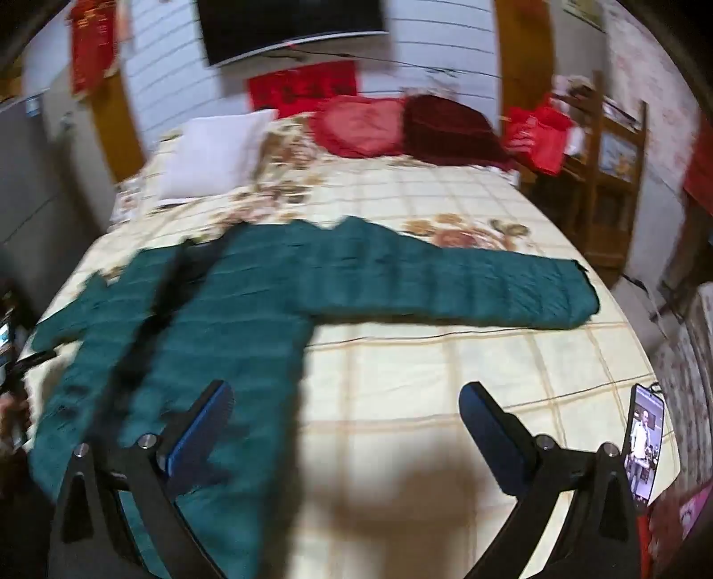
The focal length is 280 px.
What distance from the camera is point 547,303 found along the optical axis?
264mm

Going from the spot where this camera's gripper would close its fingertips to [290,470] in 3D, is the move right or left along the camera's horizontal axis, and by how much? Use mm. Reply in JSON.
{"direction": "left", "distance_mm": 47}

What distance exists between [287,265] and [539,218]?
0.522 metres

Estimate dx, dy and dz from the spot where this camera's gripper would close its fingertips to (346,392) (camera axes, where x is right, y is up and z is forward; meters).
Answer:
(0.001, -0.046, 0.120)

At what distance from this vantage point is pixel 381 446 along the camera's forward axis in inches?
8.13

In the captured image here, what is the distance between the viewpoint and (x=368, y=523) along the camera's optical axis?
159 mm

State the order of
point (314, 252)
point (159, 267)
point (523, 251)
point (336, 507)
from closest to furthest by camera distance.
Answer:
point (336, 507), point (314, 252), point (523, 251), point (159, 267)

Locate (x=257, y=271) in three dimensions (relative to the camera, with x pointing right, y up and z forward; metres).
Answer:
(-0.124, 0.047, 0.374)

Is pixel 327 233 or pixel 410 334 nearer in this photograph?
pixel 410 334

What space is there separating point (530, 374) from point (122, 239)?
1176 mm

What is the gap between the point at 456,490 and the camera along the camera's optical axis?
167 mm

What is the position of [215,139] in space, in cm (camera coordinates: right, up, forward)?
(-47.2, 60.8, 78.7)

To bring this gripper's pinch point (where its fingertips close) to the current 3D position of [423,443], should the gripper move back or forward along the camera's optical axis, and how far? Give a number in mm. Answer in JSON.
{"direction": "forward", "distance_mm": 73}

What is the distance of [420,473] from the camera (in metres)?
0.184

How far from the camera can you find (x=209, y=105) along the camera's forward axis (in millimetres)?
907

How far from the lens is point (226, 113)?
94.9 cm

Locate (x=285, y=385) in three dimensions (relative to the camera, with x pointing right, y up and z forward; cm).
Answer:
(-5.6, -7.7, 24.8)

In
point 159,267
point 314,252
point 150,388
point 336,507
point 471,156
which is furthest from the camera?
point 471,156

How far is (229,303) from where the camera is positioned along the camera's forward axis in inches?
13.35

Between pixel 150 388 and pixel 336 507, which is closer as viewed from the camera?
pixel 336 507

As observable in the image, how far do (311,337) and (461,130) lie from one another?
1080 mm

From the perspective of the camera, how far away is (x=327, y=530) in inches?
6.23

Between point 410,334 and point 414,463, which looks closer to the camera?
point 414,463

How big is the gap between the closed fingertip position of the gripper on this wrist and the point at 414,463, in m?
0.125

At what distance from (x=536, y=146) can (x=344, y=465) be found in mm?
1164

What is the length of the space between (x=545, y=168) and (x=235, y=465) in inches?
46.25

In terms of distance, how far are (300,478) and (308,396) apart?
0.267 feet
